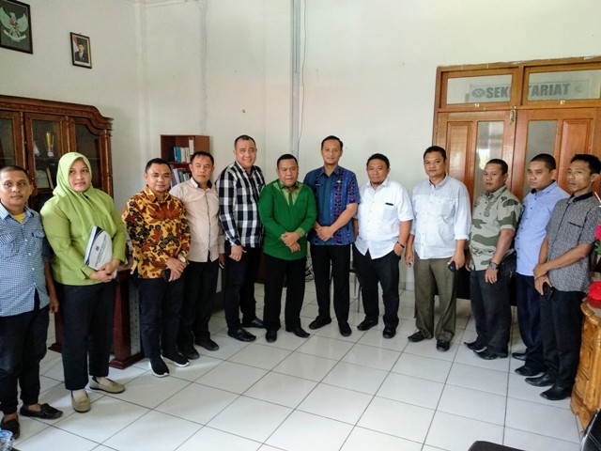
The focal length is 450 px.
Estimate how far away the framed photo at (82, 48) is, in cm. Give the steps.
Opposite edges: (80, 33), (82, 67)
Real size ≈ 44.8 cm
Size in the image = √((82 - 80)² + (67 - 33)²) = 34 px
Depth = focal length · real size / size in the image = 450 · 44.8 / 34 = 592.9 cm
